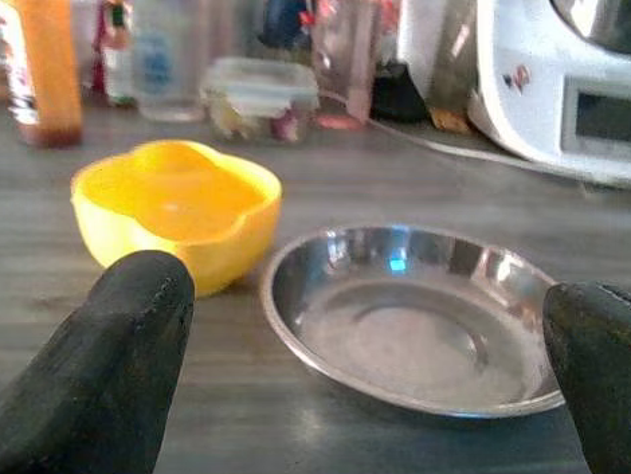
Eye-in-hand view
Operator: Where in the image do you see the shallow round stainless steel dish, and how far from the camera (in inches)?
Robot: (416, 321), 11.1 inches
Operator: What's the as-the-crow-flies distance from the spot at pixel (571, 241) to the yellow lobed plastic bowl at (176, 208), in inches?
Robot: 11.5 inches
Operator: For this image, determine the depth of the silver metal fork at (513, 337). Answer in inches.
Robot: No silver metal fork visible
